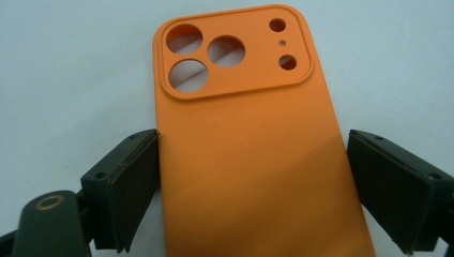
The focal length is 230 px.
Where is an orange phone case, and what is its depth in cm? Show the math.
Location: (260, 200)
Edge pixels: (160, 143), (338, 129)
Size in pixels = √((338 - 160)² + (143 - 129)²) = 179 px
Physical size ≈ 6.7 cm
Distance from the camera = focal length × physical size / size in pixels = 230 × 6.7 / 179 = 8.6 cm
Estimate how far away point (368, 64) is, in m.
0.117
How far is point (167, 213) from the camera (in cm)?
8.1
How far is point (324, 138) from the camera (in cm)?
8.6
